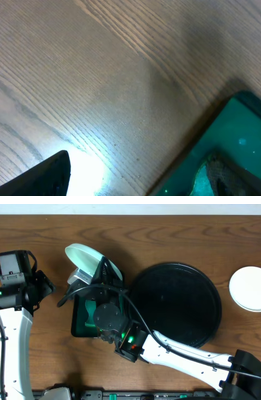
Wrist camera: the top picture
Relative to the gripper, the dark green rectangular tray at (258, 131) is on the right.
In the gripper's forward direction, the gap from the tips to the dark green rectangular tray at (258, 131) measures 17.8 centimeters.
